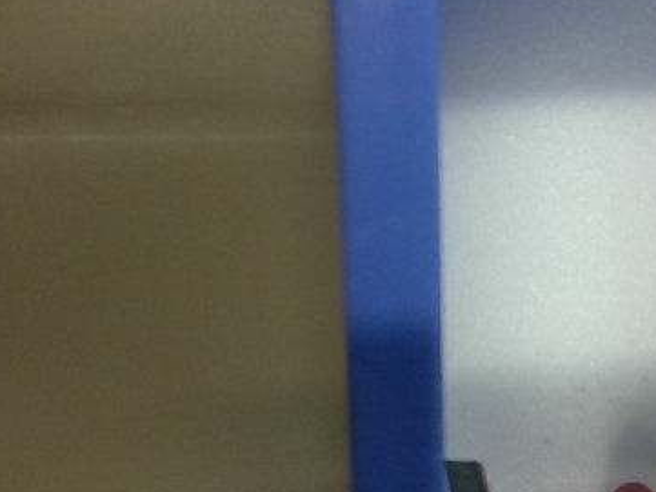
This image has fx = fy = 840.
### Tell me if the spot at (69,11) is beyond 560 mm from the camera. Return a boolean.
False

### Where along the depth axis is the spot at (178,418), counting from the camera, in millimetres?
Roughly 258 mm.

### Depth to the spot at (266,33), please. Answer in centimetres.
Estimated at 23.4 cm.

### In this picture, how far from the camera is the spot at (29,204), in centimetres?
It's roughly 24.3 cm from the lens.

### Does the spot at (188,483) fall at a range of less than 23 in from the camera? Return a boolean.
True

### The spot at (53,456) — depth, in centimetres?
26.0 cm.

